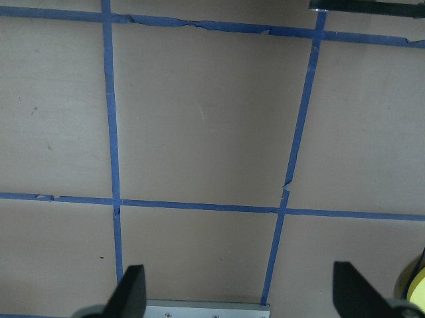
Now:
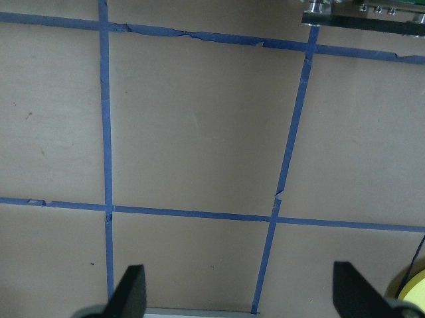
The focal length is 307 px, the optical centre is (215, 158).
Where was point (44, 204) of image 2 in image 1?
[52, 199]
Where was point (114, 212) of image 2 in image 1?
[122, 206]
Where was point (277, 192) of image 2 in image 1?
[286, 183]
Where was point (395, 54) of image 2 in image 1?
[405, 39]
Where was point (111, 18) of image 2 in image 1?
[114, 9]
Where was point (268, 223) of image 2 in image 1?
[277, 214]
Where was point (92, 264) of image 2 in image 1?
[101, 257]
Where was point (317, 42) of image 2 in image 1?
[325, 28]
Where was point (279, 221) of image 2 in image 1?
[288, 212]
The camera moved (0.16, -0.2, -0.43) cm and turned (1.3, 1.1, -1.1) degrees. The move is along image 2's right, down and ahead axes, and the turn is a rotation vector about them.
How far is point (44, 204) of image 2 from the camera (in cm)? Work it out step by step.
In image 1: (52, 199)
Lens distortion: small
With the camera's turn undone = (52, 199) rotated by (-1.3, -1.1, 1.1) degrees = (43, 203)
Parallax in x = 43 - 44 = -1 px, too small to triangulate
Depth ≈ 43.8 cm
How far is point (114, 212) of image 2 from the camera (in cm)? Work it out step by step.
In image 1: (122, 206)
Lens distortion: small
With the camera's turn undone = (122, 206) rotated by (-1.3, -1.1, 1.1) degrees = (114, 212)
Parallax in x = 114 - 114 = 0 px, too small to triangulate
Depth ≈ 44.6 cm
